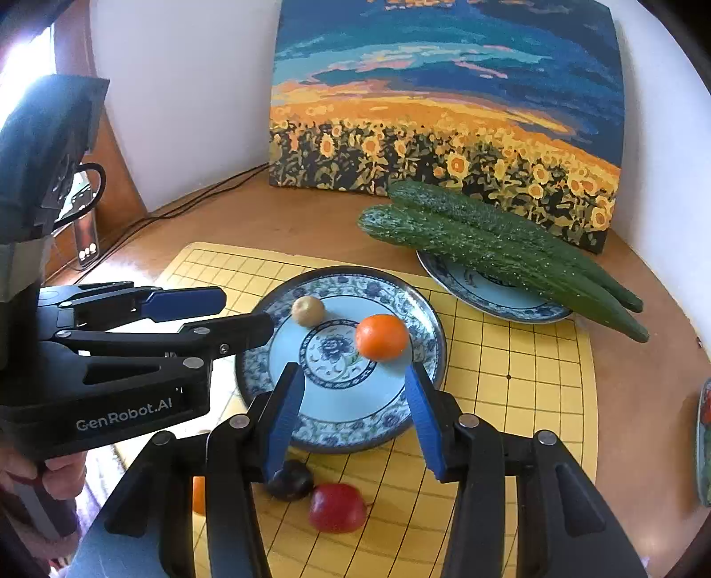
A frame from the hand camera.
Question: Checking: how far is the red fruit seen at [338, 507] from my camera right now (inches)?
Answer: Around 4.2 inches.

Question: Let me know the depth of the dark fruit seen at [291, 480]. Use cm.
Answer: Around 11.9 centimetres.

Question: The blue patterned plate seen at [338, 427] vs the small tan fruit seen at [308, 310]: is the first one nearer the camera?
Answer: Yep.

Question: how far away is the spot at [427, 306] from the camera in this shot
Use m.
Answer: Around 0.200 metres.

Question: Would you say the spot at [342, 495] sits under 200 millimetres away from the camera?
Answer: Yep.

